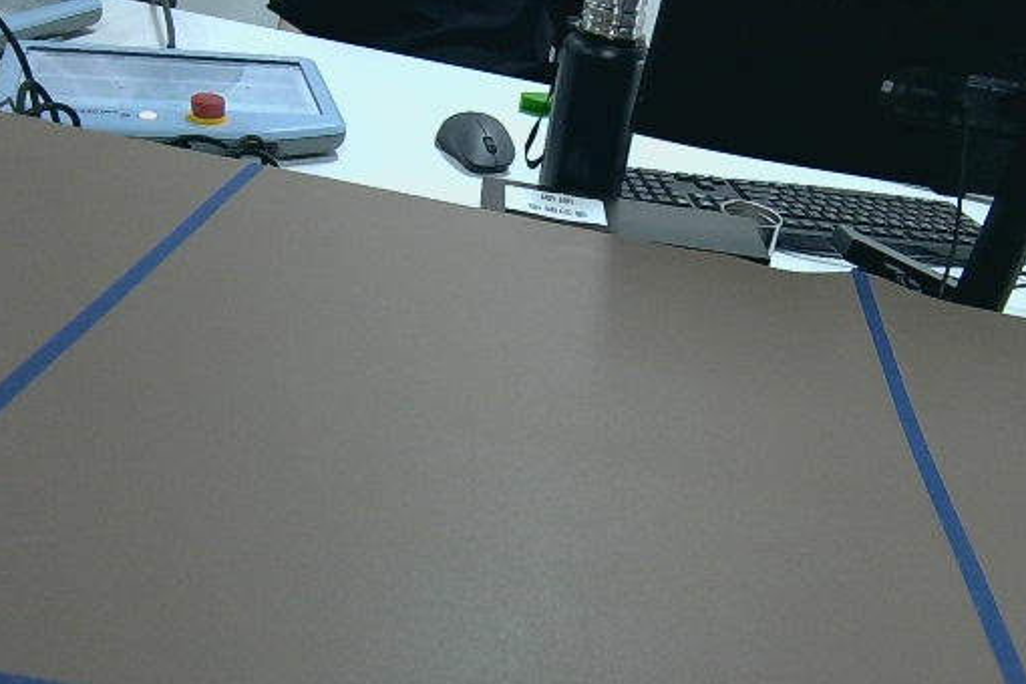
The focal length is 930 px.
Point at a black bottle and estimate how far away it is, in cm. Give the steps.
Location: (604, 49)
Edge pixels: (556, 78), (637, 92)
Size in the image = √((637 − 556)² + (92 − 78)²) = 82 px
Physical size ≈ 6.4 cm
Depth = focal length × physical size / size in the image = 930 × 6.4 / 82 = 72.6 cm
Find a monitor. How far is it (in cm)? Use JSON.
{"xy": [868, 29], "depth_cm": 64.6}
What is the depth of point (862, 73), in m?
0.662
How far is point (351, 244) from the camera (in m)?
0.519
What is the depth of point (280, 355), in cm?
42.0
